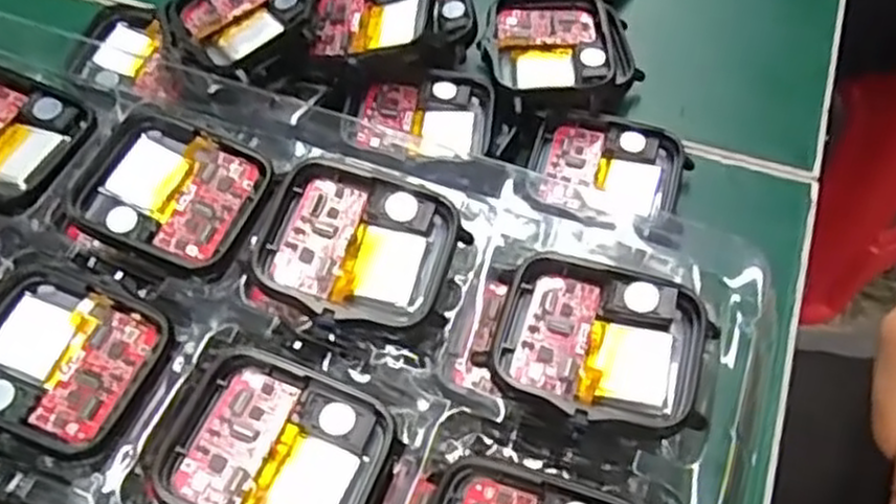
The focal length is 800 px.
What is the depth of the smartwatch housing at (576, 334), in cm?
17.4
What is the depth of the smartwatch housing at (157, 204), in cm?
19.9
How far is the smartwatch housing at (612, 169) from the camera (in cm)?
23.5
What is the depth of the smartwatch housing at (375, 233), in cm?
18.7
